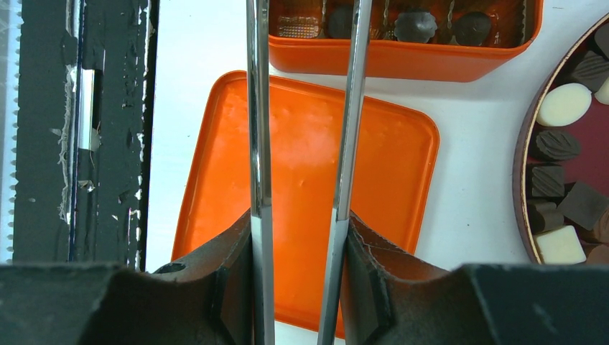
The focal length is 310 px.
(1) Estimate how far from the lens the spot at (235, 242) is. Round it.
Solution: 9 cm
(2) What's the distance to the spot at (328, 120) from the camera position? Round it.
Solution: 25 cm
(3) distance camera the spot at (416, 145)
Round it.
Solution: 25 cm
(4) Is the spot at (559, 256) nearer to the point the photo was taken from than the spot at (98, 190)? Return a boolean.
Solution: True
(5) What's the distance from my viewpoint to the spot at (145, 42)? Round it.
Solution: 27 cm
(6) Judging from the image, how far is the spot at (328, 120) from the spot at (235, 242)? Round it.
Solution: 17 cm
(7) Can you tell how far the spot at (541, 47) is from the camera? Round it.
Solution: 24 cm
